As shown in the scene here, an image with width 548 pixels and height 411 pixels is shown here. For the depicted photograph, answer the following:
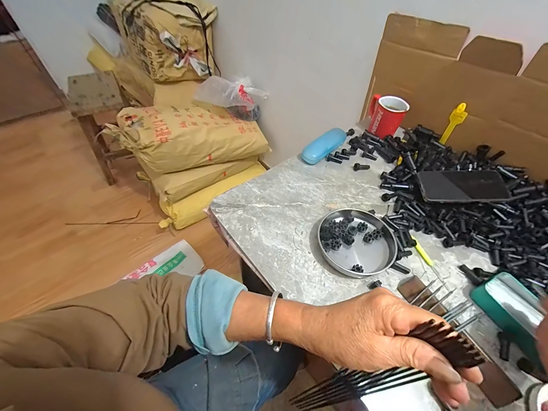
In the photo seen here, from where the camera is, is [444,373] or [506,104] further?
[506,104]

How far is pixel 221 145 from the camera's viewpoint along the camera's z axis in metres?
1.190

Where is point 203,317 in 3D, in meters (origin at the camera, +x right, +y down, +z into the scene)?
(-0.077, 0.122, 0.262)

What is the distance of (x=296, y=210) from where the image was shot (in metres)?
0.513

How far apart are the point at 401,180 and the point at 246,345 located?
52.5 cm

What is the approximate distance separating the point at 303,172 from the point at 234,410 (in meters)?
0.518

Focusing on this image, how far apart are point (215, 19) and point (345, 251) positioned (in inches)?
55.81

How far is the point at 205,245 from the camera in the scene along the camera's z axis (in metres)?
1.382

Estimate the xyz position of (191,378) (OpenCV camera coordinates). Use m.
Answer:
(-0.165, 0.346, 0.480)

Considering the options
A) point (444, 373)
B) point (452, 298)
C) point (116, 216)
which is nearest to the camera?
point (444, 373)

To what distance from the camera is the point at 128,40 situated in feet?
4.656

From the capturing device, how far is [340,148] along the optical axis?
0.637 m

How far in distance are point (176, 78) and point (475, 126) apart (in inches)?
53.39

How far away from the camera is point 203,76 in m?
1.377

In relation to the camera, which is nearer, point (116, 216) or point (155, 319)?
point (155, 319)

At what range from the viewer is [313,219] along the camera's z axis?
1.646 feet

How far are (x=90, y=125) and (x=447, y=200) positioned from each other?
5.153 ft

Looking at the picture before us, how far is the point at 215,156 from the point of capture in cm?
119.8

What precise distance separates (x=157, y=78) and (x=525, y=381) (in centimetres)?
166.4

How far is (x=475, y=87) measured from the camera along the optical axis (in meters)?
0.555

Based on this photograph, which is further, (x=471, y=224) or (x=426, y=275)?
(x=471, y=224)

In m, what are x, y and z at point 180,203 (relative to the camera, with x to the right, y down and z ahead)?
(-0.500, -0.010, 1.286)

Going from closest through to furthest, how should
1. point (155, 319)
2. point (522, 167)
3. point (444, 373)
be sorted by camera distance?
point (444, 373) → point (155, 319) → point (522, 167)
